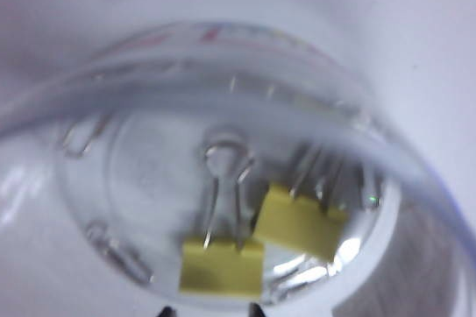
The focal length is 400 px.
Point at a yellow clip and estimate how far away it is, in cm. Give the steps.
Location: (291, 222)
Endpoints: (260, 209), (339, 236)
Span in pixels = sqrt((339 - 260)^2 + (236 - 209)^2) = 83 px
Real span: about 2.4 cm
Distance = focal length * real span / span in pixels = 400 * 2.4 / 83 = 11.6 cm
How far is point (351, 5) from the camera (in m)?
0.100
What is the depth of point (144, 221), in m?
0.128
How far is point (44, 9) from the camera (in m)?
0.101
